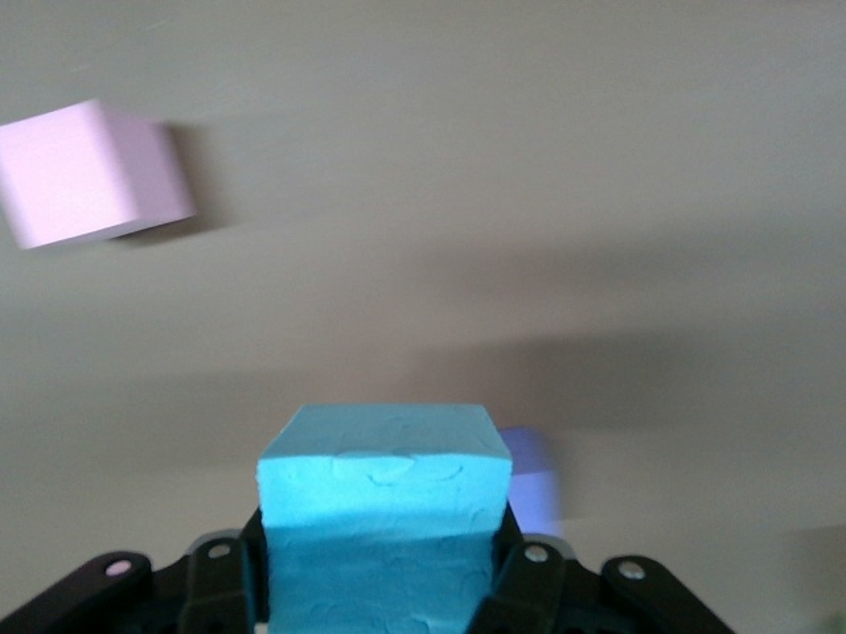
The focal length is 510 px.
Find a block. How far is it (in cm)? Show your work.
Pixel: (384, 495)
Endpoints: (263, 519), (501, 519)
Size in the image = 501 - 263 = 238 px
Real size: about 5.7 cm
Depth = focal length * real size / size in the image = 510 * 5.7 / 238 = 12.2 cm
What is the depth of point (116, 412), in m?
0.365
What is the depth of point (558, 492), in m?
0.359
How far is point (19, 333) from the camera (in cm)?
35.5
